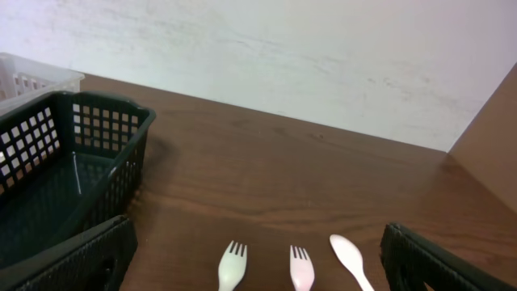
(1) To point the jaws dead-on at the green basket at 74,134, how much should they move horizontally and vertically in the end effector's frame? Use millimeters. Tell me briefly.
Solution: Shift 239 millimeters to the left and 58 millimeters down.
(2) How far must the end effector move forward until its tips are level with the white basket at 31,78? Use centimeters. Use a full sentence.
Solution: The forward distance from the fingertips along the approach axis to the white basket at 31,78 is 29.0 centimeters.
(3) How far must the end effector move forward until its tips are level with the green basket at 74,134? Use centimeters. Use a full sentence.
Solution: The axial distance from the jaws to the green basket at 74,134 is 24.1 centimeters.
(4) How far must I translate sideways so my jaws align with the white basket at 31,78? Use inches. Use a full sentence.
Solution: The sideways correction needed to align the end effector with the white basket at 31,78 is 12.3 inches to the left.
